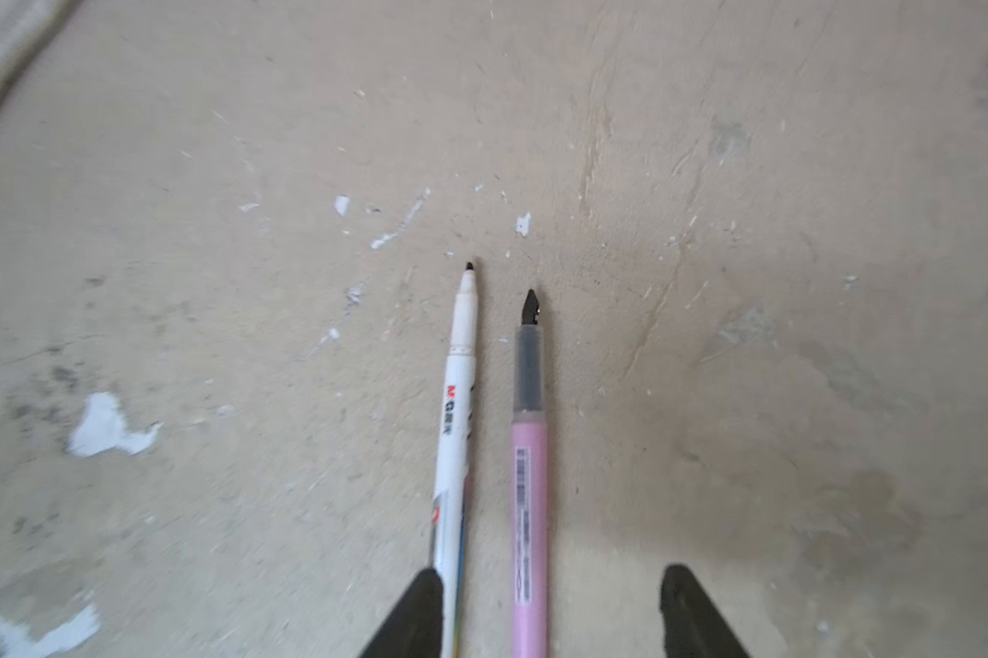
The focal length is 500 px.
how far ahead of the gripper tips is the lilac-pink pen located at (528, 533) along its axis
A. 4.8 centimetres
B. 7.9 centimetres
A
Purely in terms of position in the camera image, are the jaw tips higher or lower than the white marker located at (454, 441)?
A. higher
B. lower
B
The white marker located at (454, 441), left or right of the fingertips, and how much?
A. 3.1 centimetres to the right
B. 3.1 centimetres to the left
B
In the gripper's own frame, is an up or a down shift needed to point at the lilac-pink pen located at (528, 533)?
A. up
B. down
B
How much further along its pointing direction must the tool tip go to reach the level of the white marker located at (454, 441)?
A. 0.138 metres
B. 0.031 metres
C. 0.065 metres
C
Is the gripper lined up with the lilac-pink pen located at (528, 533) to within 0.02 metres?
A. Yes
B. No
B
